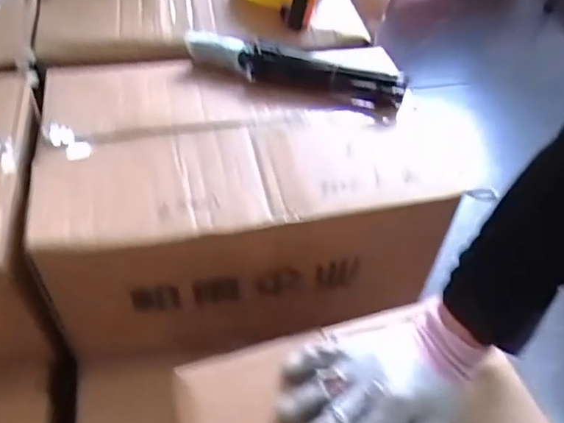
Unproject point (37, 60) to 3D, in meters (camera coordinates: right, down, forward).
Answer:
(-0.324, -0.200, 0.725)

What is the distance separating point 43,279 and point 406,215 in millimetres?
383

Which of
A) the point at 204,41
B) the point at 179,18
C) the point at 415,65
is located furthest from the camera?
the point at 415,65

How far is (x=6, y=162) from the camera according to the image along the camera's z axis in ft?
1.98

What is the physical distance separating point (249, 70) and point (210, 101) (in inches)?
2.63

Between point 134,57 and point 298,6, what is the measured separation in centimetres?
23.4

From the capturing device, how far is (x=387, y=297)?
705 mm

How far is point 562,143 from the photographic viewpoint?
404 mm

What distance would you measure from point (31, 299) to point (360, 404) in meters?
0.35

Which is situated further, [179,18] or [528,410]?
[179,18]

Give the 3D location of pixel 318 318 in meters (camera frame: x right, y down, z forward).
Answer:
(0.044, 0.132, 0.707)

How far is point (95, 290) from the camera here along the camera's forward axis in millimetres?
591

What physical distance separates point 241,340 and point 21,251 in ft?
0.98

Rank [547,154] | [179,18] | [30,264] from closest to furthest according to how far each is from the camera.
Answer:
[547,154]
[30,264]
[179,18]

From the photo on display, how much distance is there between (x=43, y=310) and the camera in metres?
0.60

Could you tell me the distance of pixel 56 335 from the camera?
631 mm

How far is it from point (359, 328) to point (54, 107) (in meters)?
0.43

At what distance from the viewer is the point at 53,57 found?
72.3cm

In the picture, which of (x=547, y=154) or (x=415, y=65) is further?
(x=415, y=65)

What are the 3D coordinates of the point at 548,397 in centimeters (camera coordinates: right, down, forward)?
(56.5, 39.5, 125.5)

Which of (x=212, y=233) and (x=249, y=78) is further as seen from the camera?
(x=249, y=78)

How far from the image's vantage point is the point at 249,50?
702 millimetres

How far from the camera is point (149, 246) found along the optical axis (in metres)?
0.56
